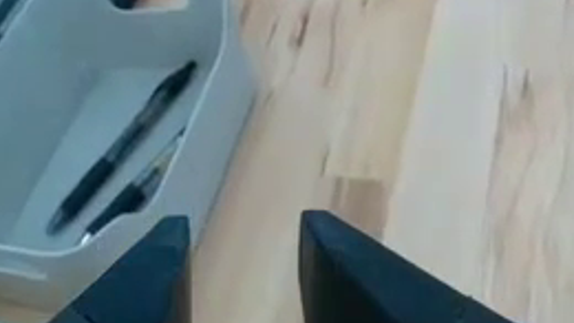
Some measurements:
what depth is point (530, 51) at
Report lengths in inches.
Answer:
16.0 inches
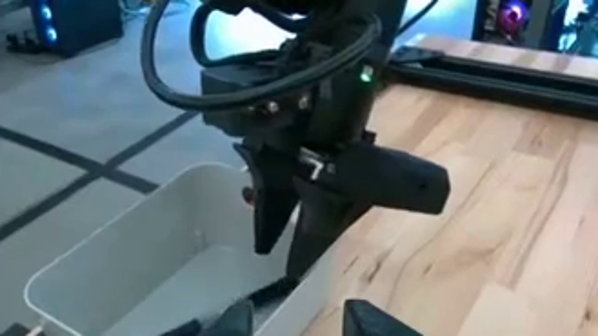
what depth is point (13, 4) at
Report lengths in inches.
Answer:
133.3 inches
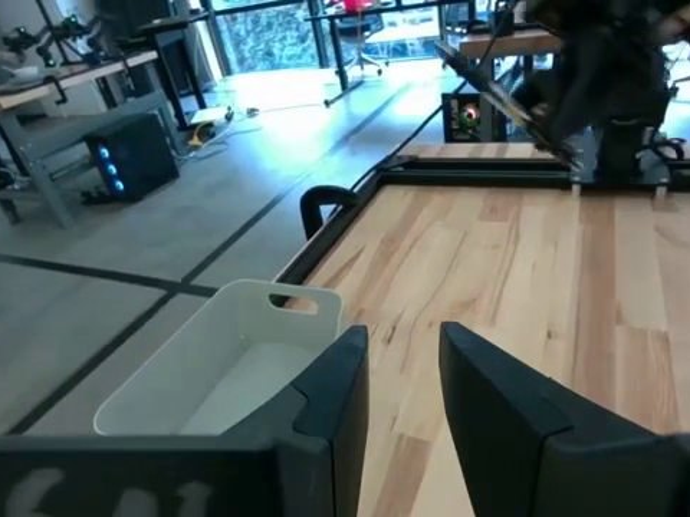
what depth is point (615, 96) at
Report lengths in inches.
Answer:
13.1 inches
